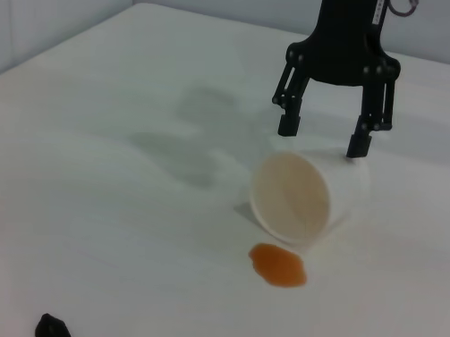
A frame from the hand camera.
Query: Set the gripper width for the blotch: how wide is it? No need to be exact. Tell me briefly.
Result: The real-world width of the blotch is close to 0.04m.
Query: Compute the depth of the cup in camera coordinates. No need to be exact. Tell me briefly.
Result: Along the camera's viewing axis, the cup is 0.42m out.
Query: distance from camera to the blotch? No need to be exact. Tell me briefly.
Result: Relative to the camera, the blotch sits at a depth of 0.39m.
